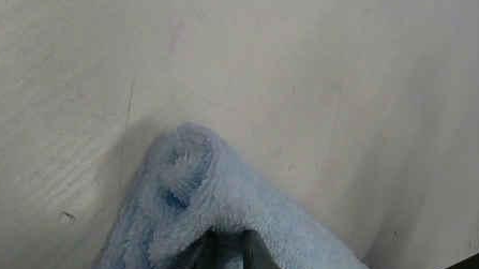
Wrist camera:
How far is the blue towel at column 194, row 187 from my fingertips? Give it in centimeters. Reply in plain English. Straight-line range from the fingertips to the blue towel: 2.4 cm.
